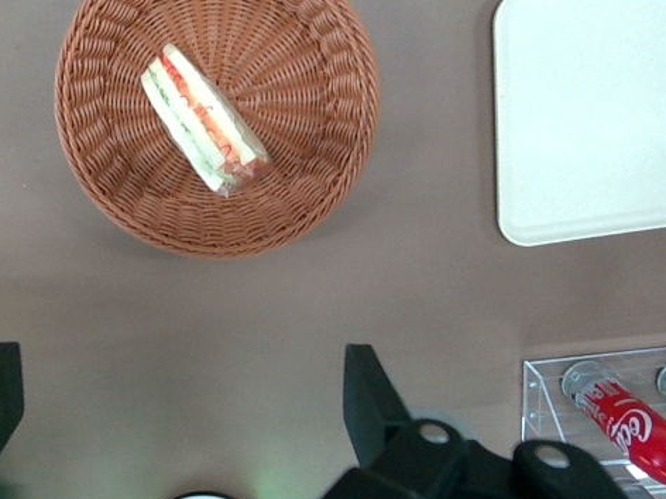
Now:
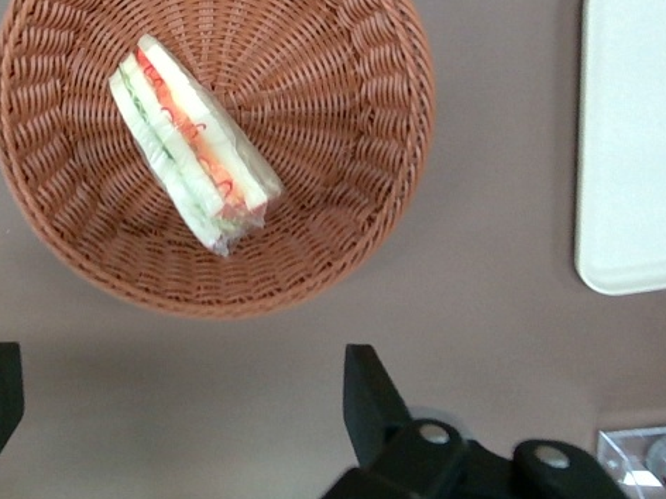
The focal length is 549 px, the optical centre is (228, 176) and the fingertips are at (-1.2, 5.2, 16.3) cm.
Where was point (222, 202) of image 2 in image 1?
[224, 158]
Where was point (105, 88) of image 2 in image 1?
[137, 83]
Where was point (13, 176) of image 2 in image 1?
[69, 147]
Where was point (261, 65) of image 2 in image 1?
[253, 66]
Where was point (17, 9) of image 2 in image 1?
[77, 24]
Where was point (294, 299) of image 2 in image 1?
[277, 243]
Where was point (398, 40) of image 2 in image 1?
[351, 48]
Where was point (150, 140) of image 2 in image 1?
[171, 119]
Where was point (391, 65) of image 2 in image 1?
[348, 66]
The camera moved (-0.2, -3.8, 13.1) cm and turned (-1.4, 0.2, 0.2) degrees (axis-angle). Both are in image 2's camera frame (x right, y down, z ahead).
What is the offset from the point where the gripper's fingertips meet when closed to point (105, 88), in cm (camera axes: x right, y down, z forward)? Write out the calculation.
In image 1: (137, 83)
Lens distortion: small
Corrected for the turn = (137, 83) rotated by (1.4, -0.2, -0.2) degrees = (134, 69)
Shift in x = 134 - 105 = 29 px
Pixels from centre = 134 - 228 = -94 px
Depth = (focal length * move right - pixels from centre * move ahead) / shift = (549 * (-0.2) - (-94) * 13.1) / 29 = (-109.8 - (-1231.4)) / 29 = 1121.6 / 29 = 38.7 cm
Right of the camera = (x - centre x) * depth / focal length = (105 - 228) * 38.7 / 549 = -8.7 cm
Down from the camera = (y - centre y) * depth / focal length = (88 - 176) * 38.7 / 549 = -6.2 cm
From the fingertips = (right, down, depth) - fingertips = (-8.7, -6.2, 38.7) - (-1.2, 5.2, 16.3) = (-7.5, -11.4, 22.4) cm
Between the fingers? no
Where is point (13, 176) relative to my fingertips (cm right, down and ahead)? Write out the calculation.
In image 1: (69, 147)
Lens distortion: small
Corrected for the turn = (69, 147) rotated by (1.4, -0.2, -0.2) degrees = (67, 134)
Shift in x = 67 - 13 = 54 px
Pixels from centre = 67 - 228 = -161 px
Depth = (focal length * move right - pixels from centre * move ahead) / shift = (549 * (-0.2) - (-161) * 13.1) / 54 = (-109.8 - (-2109.1)) / 54 = 1999.3 / 54 = 37.0 cm
Right of the camera = (x - centre x) * depth / focal length = (13 - 228) * 37.0 / 549 = -14.5 cm
Down from the camera = (y - centre y) * depth / focal length = (176 - 176) * 37.0 / 549 = 0.0 cm
From the fingertips = (right, down, depth) - fingertips = (-14.5, 0.0, 37.0) - (-1.2, 5.2, 16.3) = (-13.3, -5.2, 20.7) cm
Between the fingers? no
